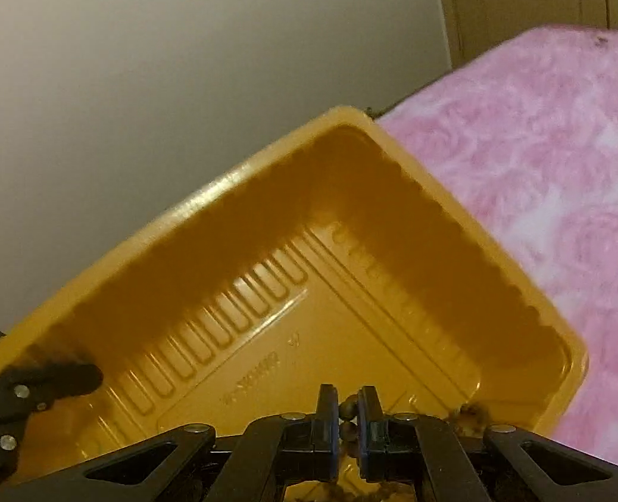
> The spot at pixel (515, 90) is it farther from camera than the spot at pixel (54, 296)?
Yes.
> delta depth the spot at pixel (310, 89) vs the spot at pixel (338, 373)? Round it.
52 in.
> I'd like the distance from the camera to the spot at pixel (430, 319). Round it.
10 in.
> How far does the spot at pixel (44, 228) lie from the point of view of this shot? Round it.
41 in.
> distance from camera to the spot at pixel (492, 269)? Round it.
9 in.
